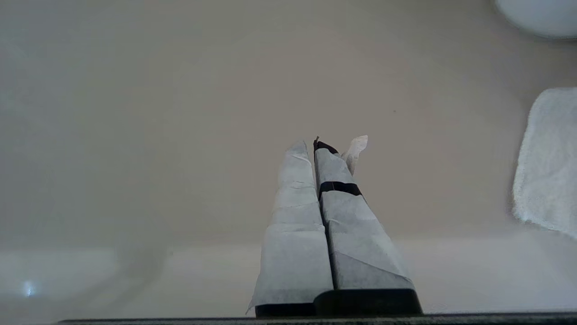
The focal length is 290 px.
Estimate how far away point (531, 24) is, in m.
0.272
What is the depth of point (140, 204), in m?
0.254
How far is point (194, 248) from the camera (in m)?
0.244
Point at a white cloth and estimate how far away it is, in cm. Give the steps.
Position in the image: (547, 163)
Edges: (544, 90), (544, 227)
Size in pixels = 227 - 90 = 137 px
Physical size ≈ 12.7 cm
Distance from the camera = focal length × physical size / size in pixels = 290 × 12.7 / 137 = 26.9 cm
